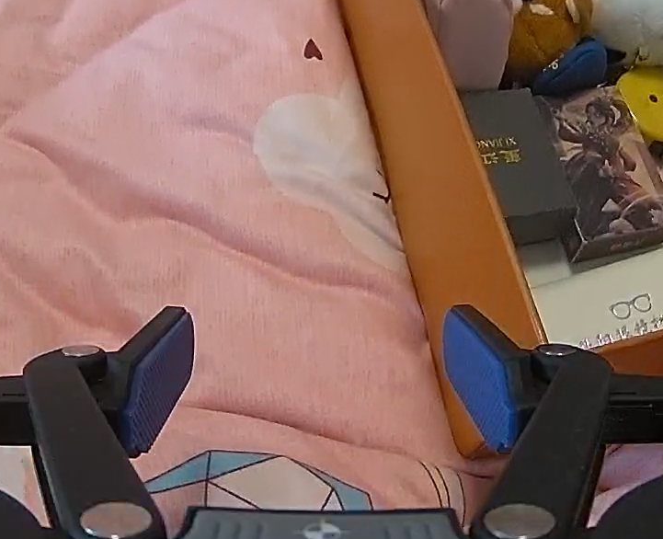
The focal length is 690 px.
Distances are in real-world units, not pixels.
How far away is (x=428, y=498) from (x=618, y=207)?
6.41 inches

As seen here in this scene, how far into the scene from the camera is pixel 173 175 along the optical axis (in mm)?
315

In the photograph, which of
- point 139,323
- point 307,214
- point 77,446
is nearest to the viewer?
point 77,446

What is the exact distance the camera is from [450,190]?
0.236 meters

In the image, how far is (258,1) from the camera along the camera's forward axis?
36.7cm

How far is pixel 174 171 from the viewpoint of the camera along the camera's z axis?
0.315m

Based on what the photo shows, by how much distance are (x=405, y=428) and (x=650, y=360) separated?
101mm

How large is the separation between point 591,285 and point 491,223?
122 mm

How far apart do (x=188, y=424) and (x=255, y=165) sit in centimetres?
12.9

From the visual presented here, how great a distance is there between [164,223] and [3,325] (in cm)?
8.7

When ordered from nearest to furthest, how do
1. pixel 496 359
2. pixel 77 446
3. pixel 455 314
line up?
1. pixel 77 446
2. pixel 496 359
3. pixel 455 314

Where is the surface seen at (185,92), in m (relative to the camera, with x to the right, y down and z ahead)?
(-0.075, -0.089, 0.336)

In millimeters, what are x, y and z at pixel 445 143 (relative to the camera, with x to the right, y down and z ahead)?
(40, -43, 234)

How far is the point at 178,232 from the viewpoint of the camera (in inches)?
11.92

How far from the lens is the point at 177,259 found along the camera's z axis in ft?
0.968

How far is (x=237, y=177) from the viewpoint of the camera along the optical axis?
31.6 centimetres

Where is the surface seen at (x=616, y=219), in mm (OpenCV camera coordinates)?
(135, -20, 306)

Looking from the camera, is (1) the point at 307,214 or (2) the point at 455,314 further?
(1) the point at 307,214

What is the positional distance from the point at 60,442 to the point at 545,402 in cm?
6.3

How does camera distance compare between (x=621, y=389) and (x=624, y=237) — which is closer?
(x=621, y=389)

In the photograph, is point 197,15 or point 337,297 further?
point 197,15

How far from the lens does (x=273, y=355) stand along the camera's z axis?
0.277 metres

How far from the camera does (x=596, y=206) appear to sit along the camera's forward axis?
0.308 m
